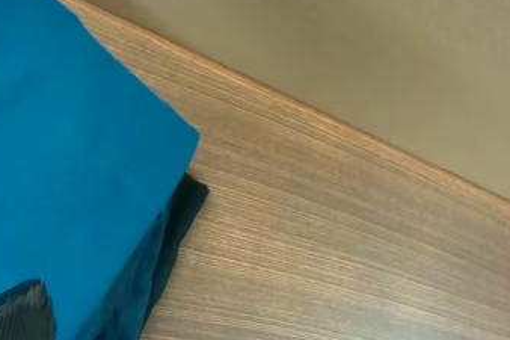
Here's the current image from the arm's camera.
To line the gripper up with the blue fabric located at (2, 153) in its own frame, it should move 13.2 centimeters to the left and 3.4 centimeters down.
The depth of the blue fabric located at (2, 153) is 22.2 centimeters.
